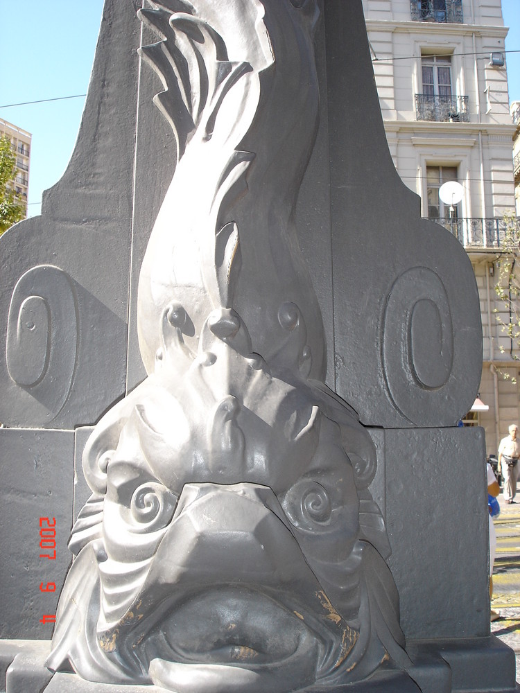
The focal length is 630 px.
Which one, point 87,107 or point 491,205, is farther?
point 491,205

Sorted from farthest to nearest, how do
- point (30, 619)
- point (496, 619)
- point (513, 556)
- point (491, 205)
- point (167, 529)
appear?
point (491, 205), point (513, 556), point (496, 619), point (30, 619), point (167, 529)

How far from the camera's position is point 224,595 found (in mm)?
1507

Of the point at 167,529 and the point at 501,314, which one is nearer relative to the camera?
the point at 167,529

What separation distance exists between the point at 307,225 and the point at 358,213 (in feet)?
0.72

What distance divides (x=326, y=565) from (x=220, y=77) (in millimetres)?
1510

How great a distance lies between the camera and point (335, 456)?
1.65 meters

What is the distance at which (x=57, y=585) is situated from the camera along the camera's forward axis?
224 centimetres

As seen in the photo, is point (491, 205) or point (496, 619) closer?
point (496, 619)

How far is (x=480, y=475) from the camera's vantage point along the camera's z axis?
2316 mm

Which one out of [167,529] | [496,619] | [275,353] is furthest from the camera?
[496,619]

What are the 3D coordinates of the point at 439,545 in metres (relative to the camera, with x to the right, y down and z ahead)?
(0.64, 0.71, 2.25)

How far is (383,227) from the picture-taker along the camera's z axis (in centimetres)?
248

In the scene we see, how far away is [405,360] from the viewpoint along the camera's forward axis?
2.38 m

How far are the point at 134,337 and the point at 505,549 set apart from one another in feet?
18.5

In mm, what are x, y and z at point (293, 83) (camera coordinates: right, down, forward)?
(110, -864, 2074)

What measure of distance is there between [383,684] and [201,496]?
27.0 inches

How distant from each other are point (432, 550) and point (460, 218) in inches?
578

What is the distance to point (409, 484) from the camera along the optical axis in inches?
90.3

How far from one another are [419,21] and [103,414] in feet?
56.2

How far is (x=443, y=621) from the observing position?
2215mm

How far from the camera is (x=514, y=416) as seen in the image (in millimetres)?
15758

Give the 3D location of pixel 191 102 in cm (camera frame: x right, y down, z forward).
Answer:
(-24, -84, 218)
